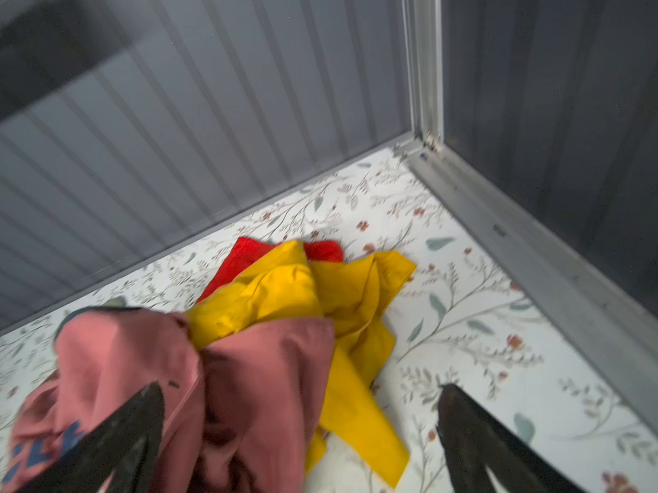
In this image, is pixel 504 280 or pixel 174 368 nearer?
pixel 174 368

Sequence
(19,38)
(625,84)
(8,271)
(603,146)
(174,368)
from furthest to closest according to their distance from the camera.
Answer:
(8,271) → (19,38) → (603,146) → (625,84) → (174,368)

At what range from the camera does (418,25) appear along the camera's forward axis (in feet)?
1.297

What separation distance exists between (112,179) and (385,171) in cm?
44.5

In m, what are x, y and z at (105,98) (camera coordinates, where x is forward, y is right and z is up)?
(0.351, -0.310, 0.192)

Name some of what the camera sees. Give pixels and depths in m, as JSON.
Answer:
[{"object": "salmon-pink shirt", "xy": [262, 371], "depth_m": 0.198}, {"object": "mustard-yellow garment", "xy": [348, 299], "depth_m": 0.297}]

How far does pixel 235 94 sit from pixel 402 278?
34.0cm

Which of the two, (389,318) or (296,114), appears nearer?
(389,318)

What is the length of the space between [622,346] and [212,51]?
52.2cm

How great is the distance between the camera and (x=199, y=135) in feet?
1.372

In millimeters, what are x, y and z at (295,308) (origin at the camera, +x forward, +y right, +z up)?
(240, -31, -50)

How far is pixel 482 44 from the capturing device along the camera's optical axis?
1.074 ft

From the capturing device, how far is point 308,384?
0.701 feet

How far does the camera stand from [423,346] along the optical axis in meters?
0.278

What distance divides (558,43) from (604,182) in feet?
0.387

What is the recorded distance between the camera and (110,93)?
1.143ft

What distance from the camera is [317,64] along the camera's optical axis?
40.5 cm

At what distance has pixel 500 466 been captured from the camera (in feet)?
0.243
